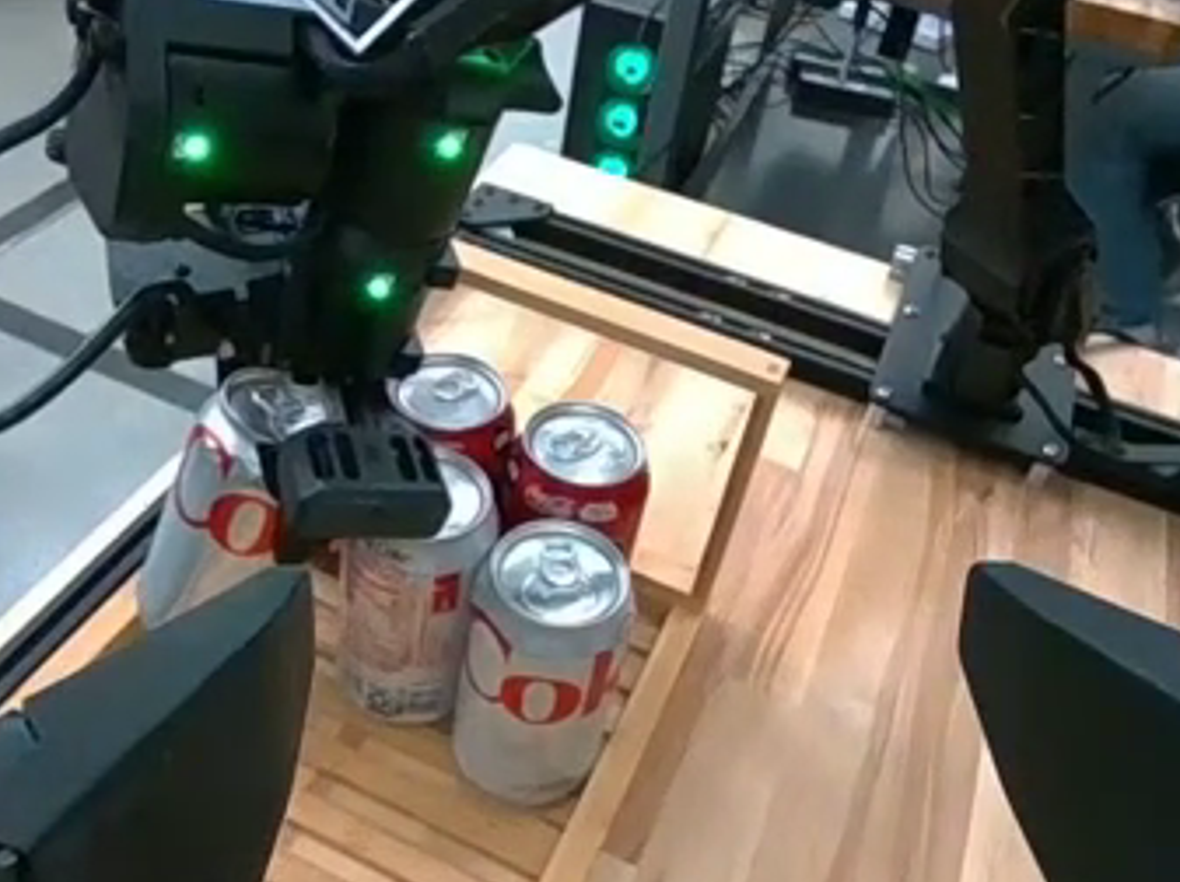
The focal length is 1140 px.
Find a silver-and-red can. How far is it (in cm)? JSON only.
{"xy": [582, 453], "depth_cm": 49.1}
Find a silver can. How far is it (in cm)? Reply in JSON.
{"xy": [404, 645], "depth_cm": 48.8}
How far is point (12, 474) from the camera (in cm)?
174.1
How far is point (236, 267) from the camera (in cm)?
39.1
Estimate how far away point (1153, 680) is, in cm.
7.8
